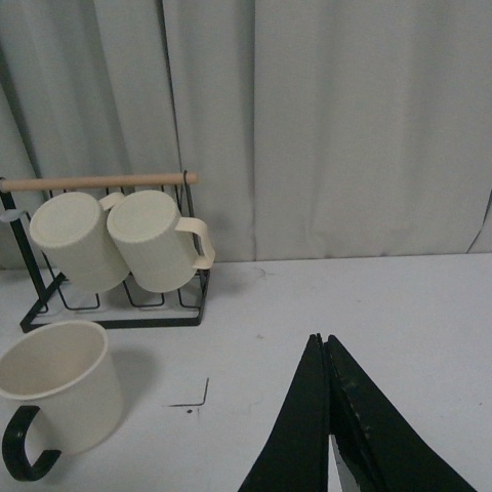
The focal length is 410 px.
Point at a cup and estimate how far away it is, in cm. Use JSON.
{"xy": [57, 374], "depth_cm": 38.9}
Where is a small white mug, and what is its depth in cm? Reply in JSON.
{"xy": [69, 224], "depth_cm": 41.6}
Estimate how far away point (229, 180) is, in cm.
54.7
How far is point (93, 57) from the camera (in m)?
0.460
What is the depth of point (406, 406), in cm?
40.4
